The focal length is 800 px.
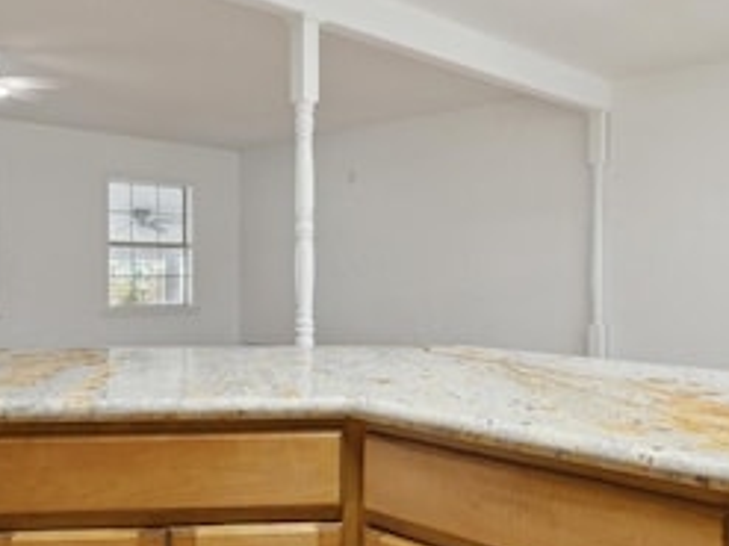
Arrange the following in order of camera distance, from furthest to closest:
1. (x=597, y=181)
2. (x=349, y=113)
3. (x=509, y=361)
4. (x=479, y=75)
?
1. (x=349, y=113)
2. (x=597, y=181)
3. (x=479, y=75)
4. (x=509, y=361)

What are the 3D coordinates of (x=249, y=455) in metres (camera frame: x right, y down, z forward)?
(-0.22, 0.35, 1.53)

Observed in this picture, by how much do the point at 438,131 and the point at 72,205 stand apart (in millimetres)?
3310

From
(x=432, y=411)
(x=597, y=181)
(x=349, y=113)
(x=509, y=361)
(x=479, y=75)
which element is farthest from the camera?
(x=349, y=113)

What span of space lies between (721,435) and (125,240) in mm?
7150

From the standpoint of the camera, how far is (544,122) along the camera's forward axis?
235 inches

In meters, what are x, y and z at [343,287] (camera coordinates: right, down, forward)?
(-0.19, 0.14, 7.39)

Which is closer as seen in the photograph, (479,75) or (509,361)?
(509,361)

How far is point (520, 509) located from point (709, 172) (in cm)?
433

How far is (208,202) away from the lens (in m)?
8.27

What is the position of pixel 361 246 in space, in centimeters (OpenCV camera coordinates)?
(-2, -24, 726)

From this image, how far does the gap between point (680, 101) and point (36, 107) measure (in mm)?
4750

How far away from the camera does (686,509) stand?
1.10 m

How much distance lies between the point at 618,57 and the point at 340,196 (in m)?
3.15

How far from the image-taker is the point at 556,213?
5.87 meters

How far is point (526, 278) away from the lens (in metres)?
6.04

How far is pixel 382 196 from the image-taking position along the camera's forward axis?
23.2 ft

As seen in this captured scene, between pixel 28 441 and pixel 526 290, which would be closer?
pixel 28 441

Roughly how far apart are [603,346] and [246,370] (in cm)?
399

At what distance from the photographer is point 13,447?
1.50m

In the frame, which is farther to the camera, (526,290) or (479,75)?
(526,290)

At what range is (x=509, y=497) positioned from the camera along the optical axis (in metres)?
1.31

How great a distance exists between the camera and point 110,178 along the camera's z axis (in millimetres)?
7451
